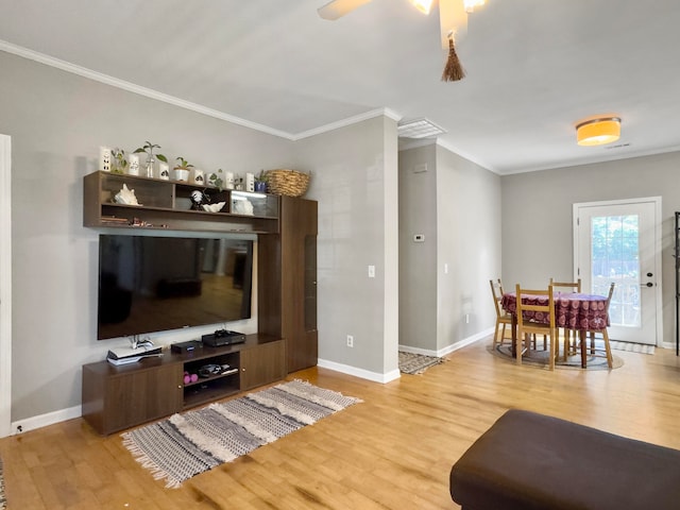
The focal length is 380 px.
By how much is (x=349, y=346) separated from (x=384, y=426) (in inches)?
51.6

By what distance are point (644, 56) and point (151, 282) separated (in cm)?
420

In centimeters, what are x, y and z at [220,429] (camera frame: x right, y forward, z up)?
(-86, 270, -126)

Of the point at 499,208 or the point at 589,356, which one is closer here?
the point at 589,356

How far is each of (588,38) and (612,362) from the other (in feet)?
11.9

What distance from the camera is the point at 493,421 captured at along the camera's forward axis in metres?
2.90

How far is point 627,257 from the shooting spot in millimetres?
5387

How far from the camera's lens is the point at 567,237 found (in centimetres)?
593

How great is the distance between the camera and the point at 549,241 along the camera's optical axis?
20.1 feet

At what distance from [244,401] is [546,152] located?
16.8 ft

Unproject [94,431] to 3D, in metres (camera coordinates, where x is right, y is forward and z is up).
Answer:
(-1.75, 2.68, -1.26)

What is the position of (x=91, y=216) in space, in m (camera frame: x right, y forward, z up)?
(-1.87, 2.84, 0.29)

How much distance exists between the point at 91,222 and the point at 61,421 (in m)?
1.51

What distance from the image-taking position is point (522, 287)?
645 centimetres

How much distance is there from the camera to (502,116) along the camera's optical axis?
13.1 ft

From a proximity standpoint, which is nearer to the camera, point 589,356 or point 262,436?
point 262,436

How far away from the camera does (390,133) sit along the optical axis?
388 cm

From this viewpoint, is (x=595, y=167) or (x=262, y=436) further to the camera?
(x=595, y=167)

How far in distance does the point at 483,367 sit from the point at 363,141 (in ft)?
9.44

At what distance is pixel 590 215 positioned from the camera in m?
5.72

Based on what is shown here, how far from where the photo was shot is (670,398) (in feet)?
10.9

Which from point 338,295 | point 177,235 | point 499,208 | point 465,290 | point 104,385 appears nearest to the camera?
point 104,385

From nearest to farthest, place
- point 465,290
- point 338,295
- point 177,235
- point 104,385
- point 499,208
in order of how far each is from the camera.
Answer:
point 104,385, point 177,235, point 338,295, point 465,290, point 499,208
